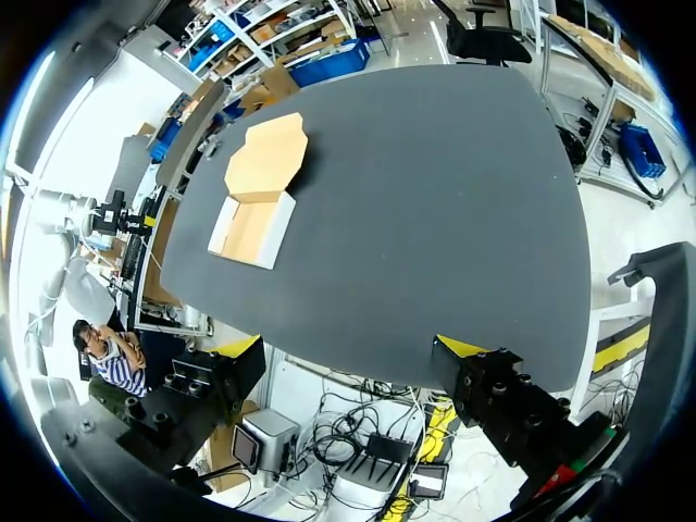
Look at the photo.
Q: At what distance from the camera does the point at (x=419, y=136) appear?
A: 0.36 m
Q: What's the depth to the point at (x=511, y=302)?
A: 0.24 m
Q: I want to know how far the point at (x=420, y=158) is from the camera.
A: 0.34 m
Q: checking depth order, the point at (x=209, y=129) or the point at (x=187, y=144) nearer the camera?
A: The point at (x=187, y=144)
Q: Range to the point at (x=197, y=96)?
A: 1.49 m
